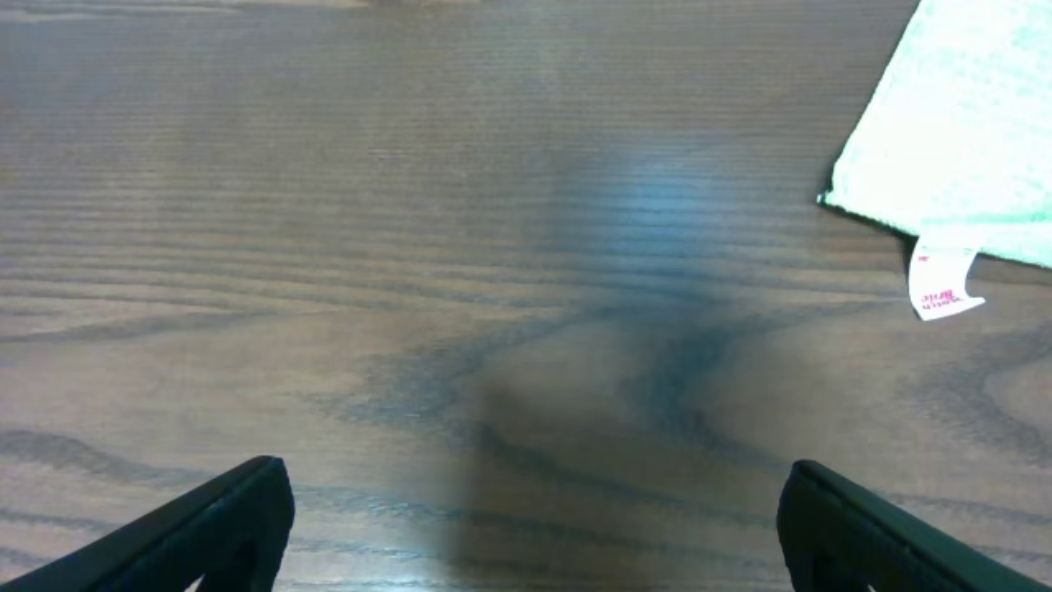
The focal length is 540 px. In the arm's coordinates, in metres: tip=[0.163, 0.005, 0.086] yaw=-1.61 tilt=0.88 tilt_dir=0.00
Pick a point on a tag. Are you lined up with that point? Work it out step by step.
Tag: pixel (947, 249)
Where the gripper would land if lowered vertically: (539, 510)
Gap right in the picture ≈ 0.165 m
Gap up in the picture ≈ 0.099 m
Picture right, in the arm's axes = (cos(yaw), sin(yaw)) = (cos(-1.61), sin(-1.61)) = (-0.039, -0.999)
Picture up, in the arm's axes = (-sin(yaw), cos(yaw)) = (0.999, -0.039)
Move = gap right * picture right + gap up * picture up = 0.165 * (-0.039, -0.999) + 0.099 * (0.999, -0.039) = (0.092, -0.169) m
Target = tip + move = (0.163, 0.005) + (0.092, -0.169) = (0.255, -0.164) m
Distance to move = sqrt(0.092^2 + (-0.169)^2) = 0.192 m
Lined up (within 0.02 m)? 0.192 >= 0.02, so no
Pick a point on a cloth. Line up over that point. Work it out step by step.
Cloth: pixel (944, 165)
Where the gripper would land if lowered vertically: (539, 510)
Gap right in the picture ≈ 0.177 m
Gap up in the picture ≈ 0.141 m
Picture right, in the arm's axes = (cos(yaw), sin(yaw)) = (cos(-1.61), sin(-1.61)) = (-0.039, -0.999)
Picture up, in the arm's axes = (-sin(yaw), cos(yaw)) = (0.999, -0.039)
Move = gap right * picture right + gap up * picture up = 0.177 * (-0.039, -0.999) + 0.141 * (0.999, -0.039) = (0.134, -0.182) m
Target = tip + move = (0.163, 0.005) + (0.134, -0.182) = (0.297, -0.177) m
Distance to move = sqrt(0.134^2 + (-0.182)^2) = 0.226 m
Lined up to begin with (within 0.02 m)? 0.226 >= 0.02, so no
